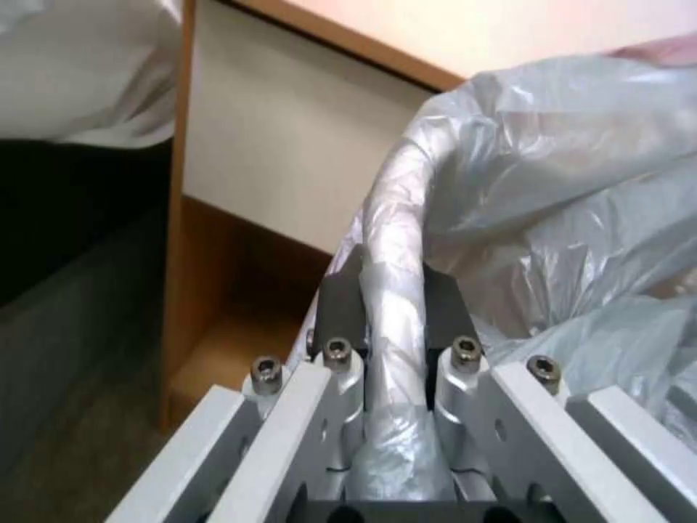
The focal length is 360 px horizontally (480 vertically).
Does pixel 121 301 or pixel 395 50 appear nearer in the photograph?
pixel 395 50

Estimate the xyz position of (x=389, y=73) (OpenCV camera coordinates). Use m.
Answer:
(0.038, -0.126, 0.314)

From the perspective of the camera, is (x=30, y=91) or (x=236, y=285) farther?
(x=236, y=285)

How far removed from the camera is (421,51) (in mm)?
302

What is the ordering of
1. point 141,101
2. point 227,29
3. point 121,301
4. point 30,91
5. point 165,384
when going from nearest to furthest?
point 30,91, point 227,29, point 141,101, point 165,384, point 121,301

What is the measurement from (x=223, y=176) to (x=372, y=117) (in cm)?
15.9

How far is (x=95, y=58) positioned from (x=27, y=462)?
36.1 centimetres

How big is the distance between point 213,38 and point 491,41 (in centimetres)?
25.4

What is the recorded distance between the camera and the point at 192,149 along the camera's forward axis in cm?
36.0

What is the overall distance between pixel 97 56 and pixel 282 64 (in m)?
0.161

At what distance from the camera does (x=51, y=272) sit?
14.05 inches

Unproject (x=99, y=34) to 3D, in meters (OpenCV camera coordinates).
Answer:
(-0.216, -0.149, 0.304)

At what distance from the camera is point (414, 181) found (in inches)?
4.71

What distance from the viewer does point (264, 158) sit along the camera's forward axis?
1.158 ft

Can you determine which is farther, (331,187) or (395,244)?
(331,187)

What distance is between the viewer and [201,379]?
1.601ft

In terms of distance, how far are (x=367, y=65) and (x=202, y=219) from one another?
25.3 centimetres

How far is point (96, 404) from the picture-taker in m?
0.483

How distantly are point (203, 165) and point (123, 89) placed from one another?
93 mm

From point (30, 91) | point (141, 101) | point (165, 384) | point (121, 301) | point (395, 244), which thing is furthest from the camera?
point (121, 301)

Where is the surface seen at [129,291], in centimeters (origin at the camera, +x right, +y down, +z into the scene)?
(-35.3, 3.6, 56.9)

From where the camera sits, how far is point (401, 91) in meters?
0.318

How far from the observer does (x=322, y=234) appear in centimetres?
37.0
